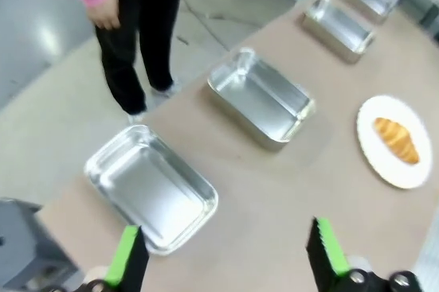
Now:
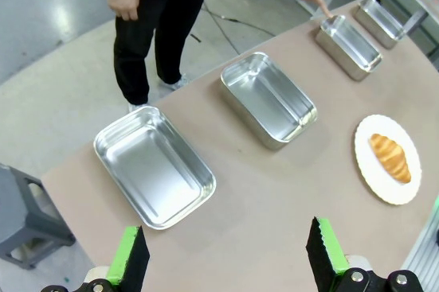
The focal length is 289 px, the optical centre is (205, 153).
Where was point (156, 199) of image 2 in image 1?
[158, 220]
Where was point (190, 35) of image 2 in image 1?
[176, 38]
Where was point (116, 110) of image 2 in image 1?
[115, 124]
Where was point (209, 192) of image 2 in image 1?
[213, 206]
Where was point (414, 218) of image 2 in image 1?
[429, 198]
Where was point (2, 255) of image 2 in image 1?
[18, 288]
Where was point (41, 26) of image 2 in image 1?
[27, 51]
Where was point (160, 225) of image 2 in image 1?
[166, 248]
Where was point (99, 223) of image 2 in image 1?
[104, 252]
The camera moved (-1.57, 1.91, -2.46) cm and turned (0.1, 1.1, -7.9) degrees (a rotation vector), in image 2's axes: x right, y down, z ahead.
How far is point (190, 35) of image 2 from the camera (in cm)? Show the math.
Match in image 1: (176, 38)
Lens distortion: too large to triangulate
Depth by eye ≈ 178.7 cm
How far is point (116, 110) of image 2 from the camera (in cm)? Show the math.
Match in image 1: (115, 124)
Lens distortion: small
Without the rotation = (115, 124) rotated by (-0.1, -1.1, 7.9) degrees = (114, 112)
Disparity in x = 114 − 116 = -2 px, too small to triangulate
Depth by eye ≈ 151.8 cm
